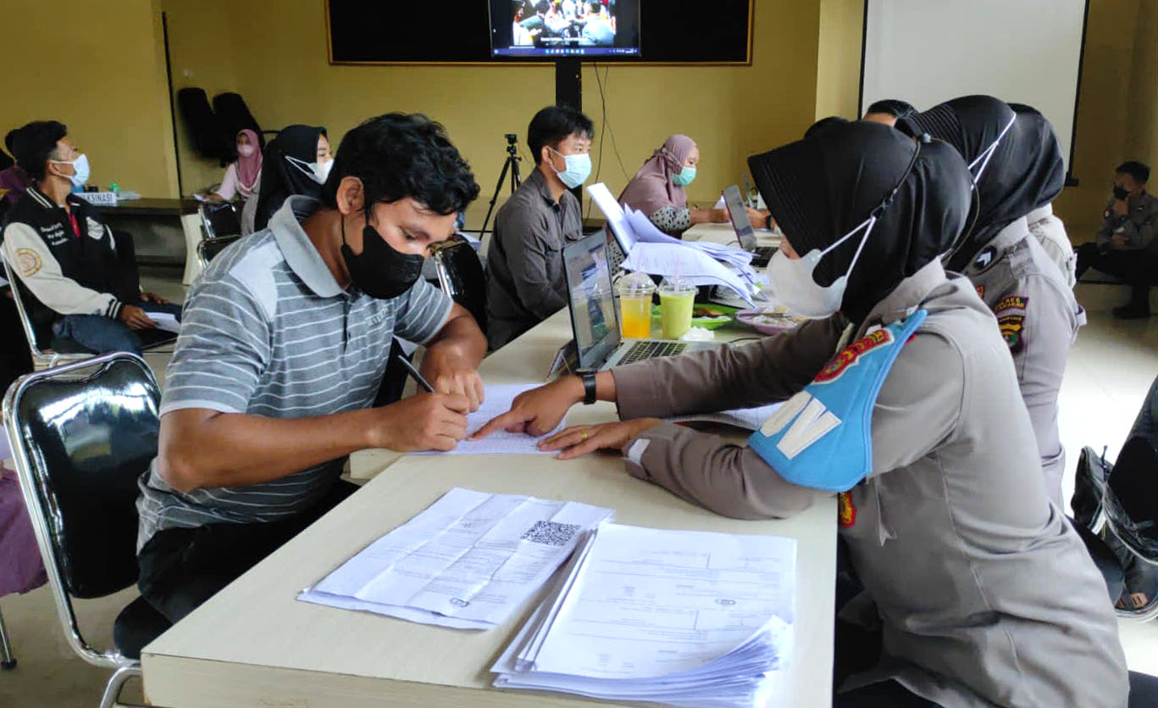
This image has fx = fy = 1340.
If you stretched a string from the laptop computer near (605, 312) straight to the white face mask near (804, 281), how long would it be? No need to be exact. Don't use digits. Sixty-two centimetres
depth of the white face mask near (804, 281)
No need to be exact. Don't use digits. One hundred sixty centimetres
For the laptop computer near (605, 312) and the black face mask near (380, 265), whose distance to the camera is larger? The laptop computer
